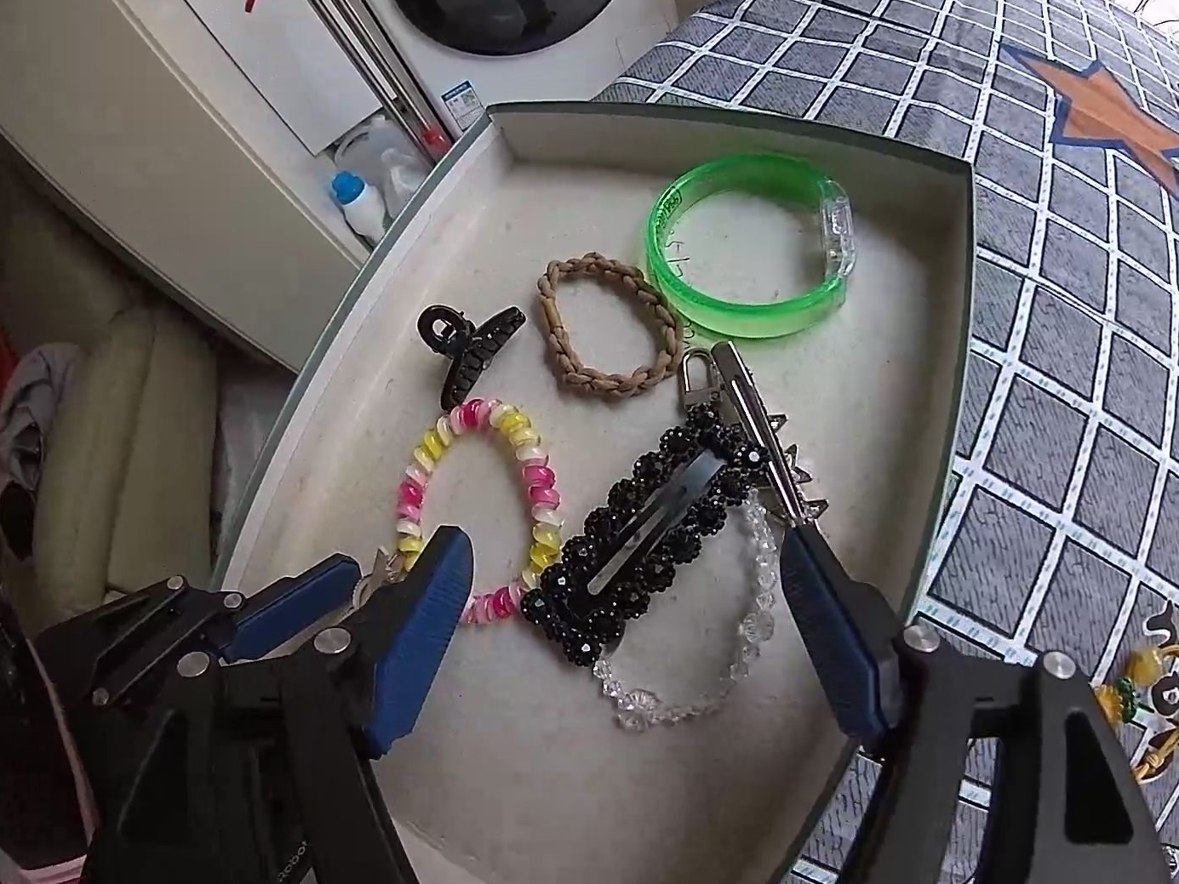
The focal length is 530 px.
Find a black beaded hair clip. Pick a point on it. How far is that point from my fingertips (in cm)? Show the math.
Where the fingertips would meet: pixel (628, 545), depth ≈ 12.9 cm
Black beaded hair clip: pixel (678, 497), depth ≈ 13.9 cm
Ahead = object depth - fingertip depth = 13.9 - 12.9 = 1.0 cm
Right of the fingertips ≈ 1.4 cm
Down from the fingertips ≈ -1.1 cm
Total distance = √(ahead² + right² + down²) = √(1.0² + 1.4² + (-1.1)²) = 2.0 cm
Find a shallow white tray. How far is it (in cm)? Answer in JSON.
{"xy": [532, 812], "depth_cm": 12.3}
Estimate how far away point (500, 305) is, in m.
0.200
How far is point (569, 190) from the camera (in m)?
0.217
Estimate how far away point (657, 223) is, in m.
0.178
